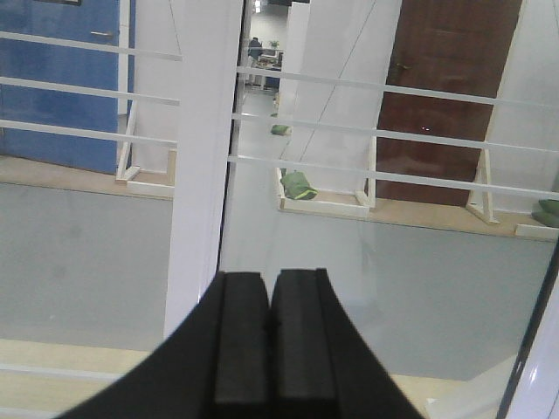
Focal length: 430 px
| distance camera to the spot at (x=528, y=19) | 25 in |
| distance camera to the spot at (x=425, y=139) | 26 in |
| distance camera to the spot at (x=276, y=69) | 25 in |
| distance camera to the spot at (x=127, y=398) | 3 in |
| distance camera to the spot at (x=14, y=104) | 26 in |
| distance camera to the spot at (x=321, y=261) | 29 in |
